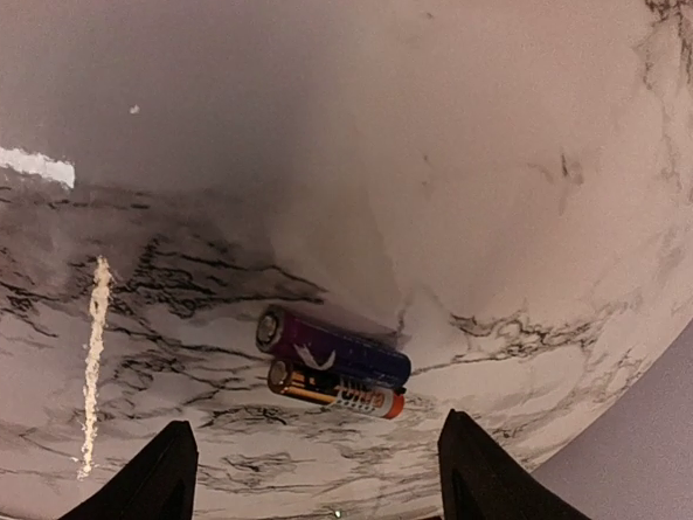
To point right at the dark blue-purple battery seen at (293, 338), I need to shift 0.5 cm left and 3.4 cm up.
